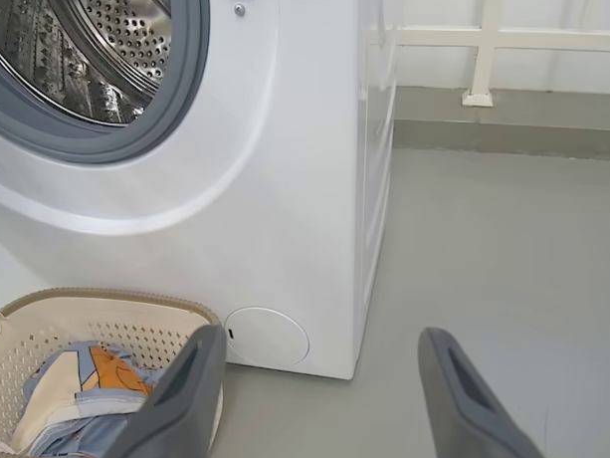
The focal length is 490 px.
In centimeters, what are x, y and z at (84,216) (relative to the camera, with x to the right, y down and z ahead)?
(-24.3, -1.3, 54.7)

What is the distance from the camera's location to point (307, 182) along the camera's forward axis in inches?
17.31

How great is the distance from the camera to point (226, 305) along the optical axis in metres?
0.553

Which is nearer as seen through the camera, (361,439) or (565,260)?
(361,439)

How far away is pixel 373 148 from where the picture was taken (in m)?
0.529

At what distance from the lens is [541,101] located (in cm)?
118.5

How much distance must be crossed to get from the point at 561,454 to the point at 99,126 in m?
0.602

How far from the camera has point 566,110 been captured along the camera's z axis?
3.690ft

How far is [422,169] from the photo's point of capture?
1.073m

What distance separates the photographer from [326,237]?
46.7 centimetres

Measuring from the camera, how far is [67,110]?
0.556 m

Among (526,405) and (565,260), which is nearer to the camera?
(526,405)

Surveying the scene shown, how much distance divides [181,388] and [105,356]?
52.1cm

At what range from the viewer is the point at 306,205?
452 millimetres

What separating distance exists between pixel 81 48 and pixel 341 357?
493mm

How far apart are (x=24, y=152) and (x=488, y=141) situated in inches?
36.02

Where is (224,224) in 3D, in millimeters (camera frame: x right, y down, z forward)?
(-79, -4, 489)

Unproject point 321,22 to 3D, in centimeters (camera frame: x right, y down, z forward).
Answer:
(1.2, -14.7, 36.3)

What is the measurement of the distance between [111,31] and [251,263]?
1.290 ft

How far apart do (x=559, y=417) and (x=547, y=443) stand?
0.041 meters

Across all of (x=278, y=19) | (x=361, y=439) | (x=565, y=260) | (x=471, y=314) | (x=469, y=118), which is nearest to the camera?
(x=278, y=19)

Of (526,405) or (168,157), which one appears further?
(526,405)

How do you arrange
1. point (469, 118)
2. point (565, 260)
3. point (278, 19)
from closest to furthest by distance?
point (278, 19)
point (565, 260)
point (469, 118)
